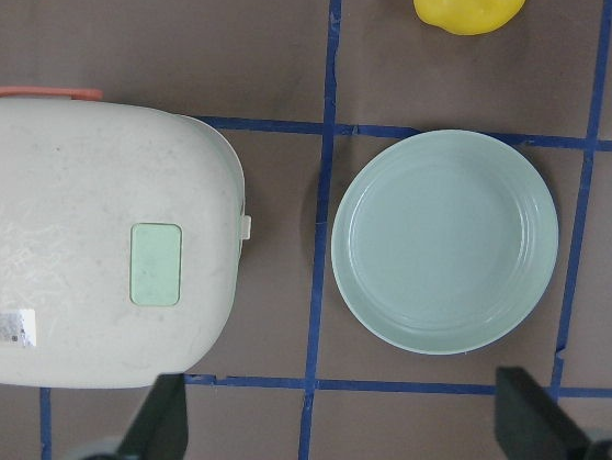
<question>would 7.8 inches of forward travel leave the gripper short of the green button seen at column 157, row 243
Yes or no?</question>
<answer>No.</answer>
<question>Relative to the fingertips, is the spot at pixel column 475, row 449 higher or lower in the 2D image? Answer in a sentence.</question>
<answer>The spot at pixel column 475, row 449 is lower in the 2D image.</answer>
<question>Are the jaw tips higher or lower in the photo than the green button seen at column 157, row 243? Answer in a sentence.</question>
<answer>In the photo, the jaw tips appear lower than the green button seen at column 157, row 243.</answer>
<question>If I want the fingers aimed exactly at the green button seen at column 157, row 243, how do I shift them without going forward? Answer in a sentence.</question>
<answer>To center the green button seen at column 157, row 243 on the tool axis, the gripper moves 3.5 inches left and 0.9 inches up.</answer>
